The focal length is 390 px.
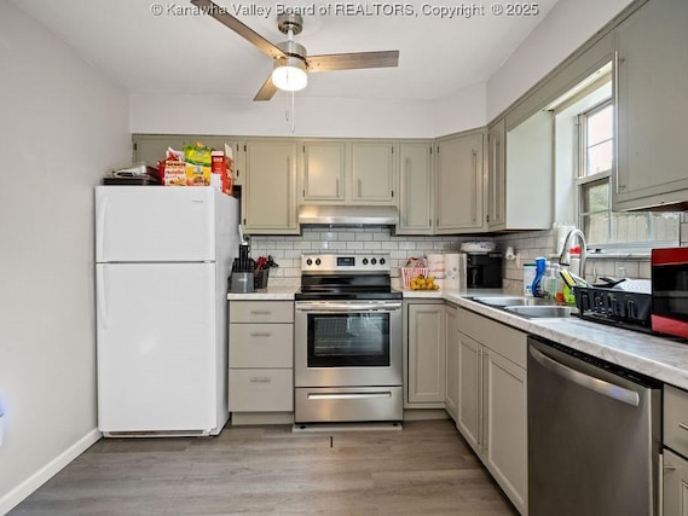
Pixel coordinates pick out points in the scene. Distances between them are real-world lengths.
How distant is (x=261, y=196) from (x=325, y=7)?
1.51 meters

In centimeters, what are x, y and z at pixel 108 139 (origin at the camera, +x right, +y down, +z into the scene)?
(-169, -85, 276)

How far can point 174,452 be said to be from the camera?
239 cm

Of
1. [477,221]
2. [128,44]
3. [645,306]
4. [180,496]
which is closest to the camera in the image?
[645,306]

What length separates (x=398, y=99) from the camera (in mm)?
3190

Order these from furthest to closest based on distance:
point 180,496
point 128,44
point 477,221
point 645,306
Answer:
point 477,221
point 128,44
point 180,496
point 645,306

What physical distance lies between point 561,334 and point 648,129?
31.0 inches

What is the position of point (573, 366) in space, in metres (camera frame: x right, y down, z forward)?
(0.76, 0.36, 1.27)

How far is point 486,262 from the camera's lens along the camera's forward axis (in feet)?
10.6

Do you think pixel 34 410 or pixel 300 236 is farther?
pixel 300 236

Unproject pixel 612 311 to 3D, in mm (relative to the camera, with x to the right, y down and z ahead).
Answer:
(1003, 199, 1438)

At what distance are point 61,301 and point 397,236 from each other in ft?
8.06

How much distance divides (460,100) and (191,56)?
6.56 feet

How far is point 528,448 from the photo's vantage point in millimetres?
1571

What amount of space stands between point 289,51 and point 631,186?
5.43 ft

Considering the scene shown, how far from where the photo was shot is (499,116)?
2731 millimetres

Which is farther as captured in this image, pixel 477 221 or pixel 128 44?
pixel 477 221

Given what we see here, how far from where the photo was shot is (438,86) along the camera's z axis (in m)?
2.96

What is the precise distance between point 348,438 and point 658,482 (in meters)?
1.88

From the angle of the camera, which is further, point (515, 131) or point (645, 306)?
point (515, 131)

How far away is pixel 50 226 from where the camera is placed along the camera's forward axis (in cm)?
214

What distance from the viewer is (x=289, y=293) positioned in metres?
2.80

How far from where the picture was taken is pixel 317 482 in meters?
2.06
